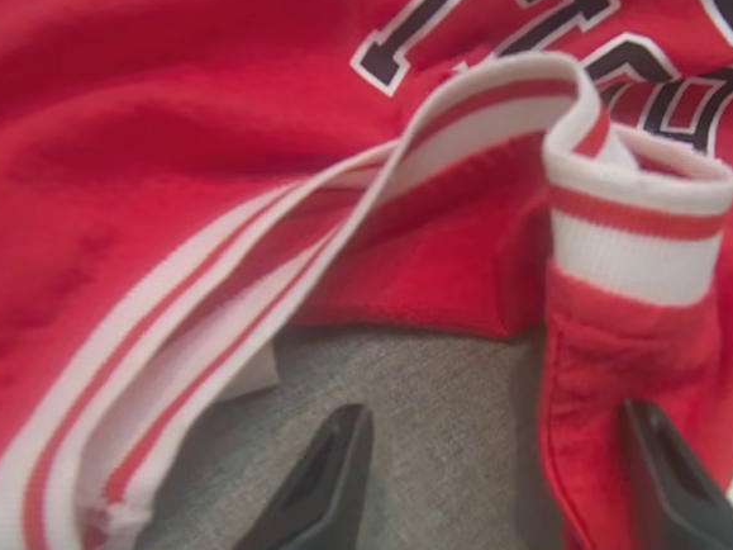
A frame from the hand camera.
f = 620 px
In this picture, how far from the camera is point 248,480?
Roughly 12cm.
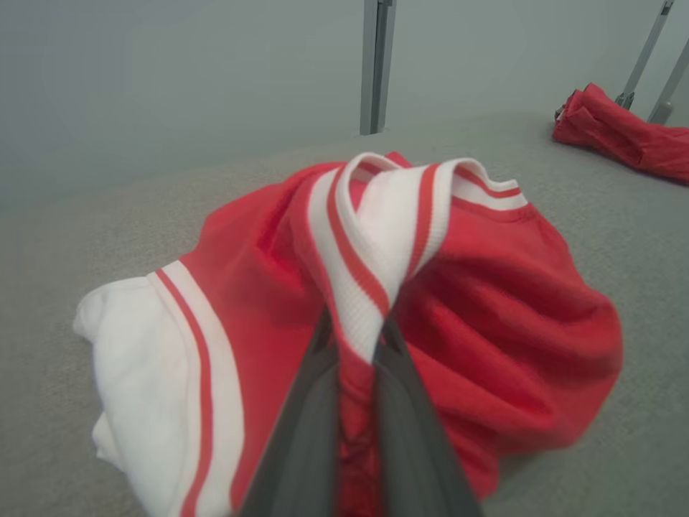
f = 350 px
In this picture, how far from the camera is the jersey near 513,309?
Roughly 11cm.
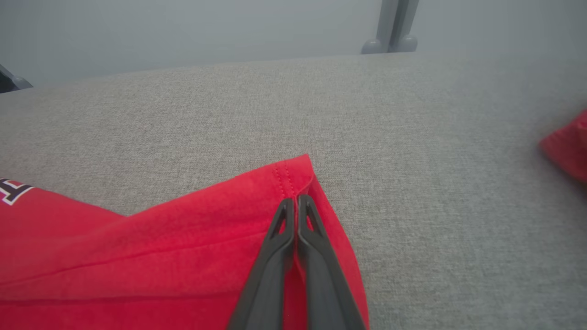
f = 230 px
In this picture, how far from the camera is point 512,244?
Roughly 11cm.
